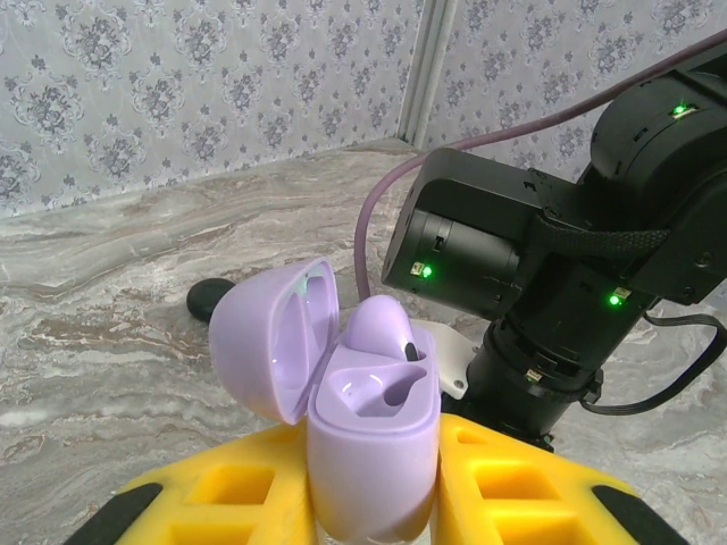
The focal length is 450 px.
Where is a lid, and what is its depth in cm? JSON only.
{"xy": [273, 335], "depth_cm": 6.7}
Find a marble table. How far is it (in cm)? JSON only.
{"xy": [102, 363], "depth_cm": 34.9}
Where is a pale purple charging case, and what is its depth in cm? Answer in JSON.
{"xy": [366, 397], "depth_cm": 7.6}
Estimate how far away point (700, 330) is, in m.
0.524
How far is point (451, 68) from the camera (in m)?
0.809
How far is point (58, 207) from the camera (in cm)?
52.0
